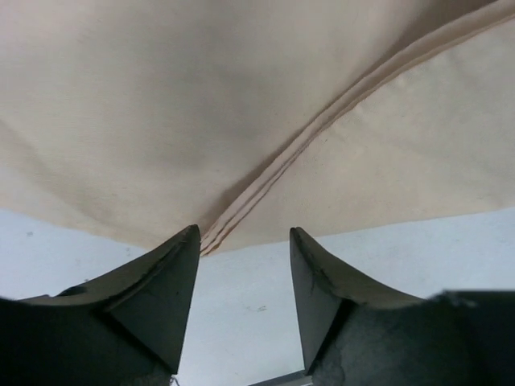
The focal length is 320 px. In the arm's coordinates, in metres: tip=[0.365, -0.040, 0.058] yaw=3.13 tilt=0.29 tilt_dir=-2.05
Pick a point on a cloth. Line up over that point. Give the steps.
Cloth: pixel (156, 117)
Where the gripper would land: (237, 180)
Gap right in the picture: about -0.039 m
Gap up in the picture: about 0.042 m
Picture right, in the arm's axes = (cos(yaw), sin(yaw)) = (cos(3.13), sin(3.13)) = (-1.000, 0.012)
Picture up, in the arm's axes = (-sin(yaw), cos(yaw)) = (-0.012, -1.000)
Move = gap right * picture right + gap up * picture up = -0.039 * (-1.000, 0.012) + 0.042 * (-0.012, -1.000) = (0.038, -0.042) m
Goal = tip + move = (0.365, -0.040) + (0.038, -0.042) = (0.403, -0.082) m
Length of the move = sqrt(0.038^2 + (-0.042)^2) = 0.057 m
Lined up already (within 0.02 m)? 0.057 >= 0.02, so no
